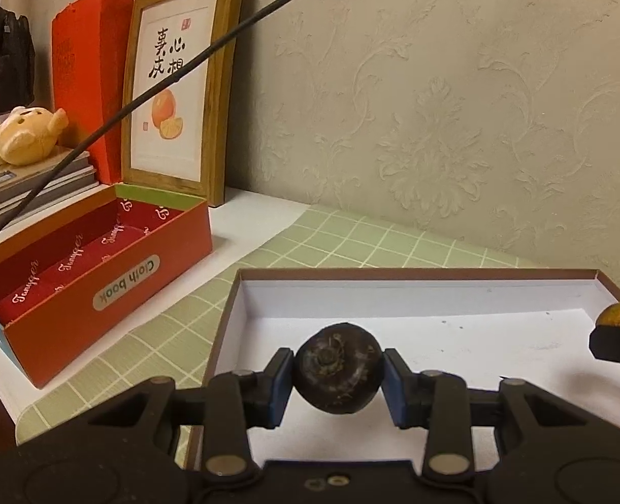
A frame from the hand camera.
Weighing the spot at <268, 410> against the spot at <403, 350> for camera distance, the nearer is the spot at <268, 410>.
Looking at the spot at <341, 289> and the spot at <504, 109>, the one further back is the spot at <504, 109>.
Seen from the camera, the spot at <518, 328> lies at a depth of 11 inches.
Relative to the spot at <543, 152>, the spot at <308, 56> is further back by 4 inches.
